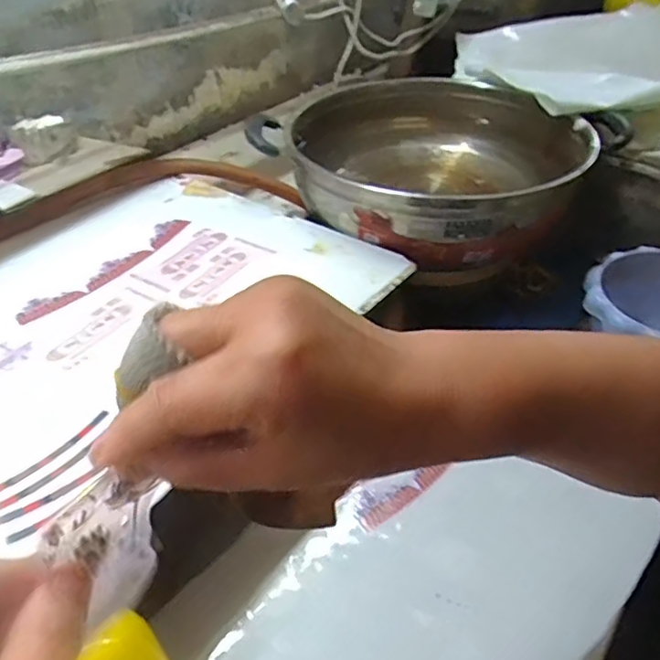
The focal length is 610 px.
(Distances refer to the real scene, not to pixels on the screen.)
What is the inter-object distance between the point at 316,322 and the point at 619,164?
0.710 m

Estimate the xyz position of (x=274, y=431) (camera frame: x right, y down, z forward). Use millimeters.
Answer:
(-19, 34, 205)

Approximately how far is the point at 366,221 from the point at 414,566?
1.045 feet

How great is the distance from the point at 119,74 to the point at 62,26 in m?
0.113

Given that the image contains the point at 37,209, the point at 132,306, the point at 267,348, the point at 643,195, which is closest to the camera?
the point at 267,348

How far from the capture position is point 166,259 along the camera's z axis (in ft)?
2.019

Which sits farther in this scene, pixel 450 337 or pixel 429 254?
pixel 429 254

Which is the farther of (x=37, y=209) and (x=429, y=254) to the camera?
(x=37, y=209)

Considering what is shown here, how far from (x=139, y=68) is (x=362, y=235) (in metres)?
0.619

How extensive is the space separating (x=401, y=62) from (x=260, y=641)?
110.4 centimetres

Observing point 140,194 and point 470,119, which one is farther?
point 470,119

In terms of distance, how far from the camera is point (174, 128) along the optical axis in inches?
44.17

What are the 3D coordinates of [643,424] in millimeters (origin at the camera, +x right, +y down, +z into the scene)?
(153, 46, 299)

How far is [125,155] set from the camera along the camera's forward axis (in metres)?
0.819

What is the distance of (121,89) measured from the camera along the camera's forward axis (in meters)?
0.995

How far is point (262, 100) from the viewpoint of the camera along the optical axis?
1.285m

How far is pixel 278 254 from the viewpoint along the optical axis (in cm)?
61.4

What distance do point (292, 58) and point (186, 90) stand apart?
14.21 inches

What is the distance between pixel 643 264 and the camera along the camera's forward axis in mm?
643

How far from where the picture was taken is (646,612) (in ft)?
2.282

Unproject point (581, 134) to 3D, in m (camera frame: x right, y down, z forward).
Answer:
(0.285, -0.221, 0.690)

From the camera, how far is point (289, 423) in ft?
0.663

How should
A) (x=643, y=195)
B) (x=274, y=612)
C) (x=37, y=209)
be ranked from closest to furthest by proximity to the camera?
(x=274, y=612)
(x=37, y=209)
(x=643, y=195)
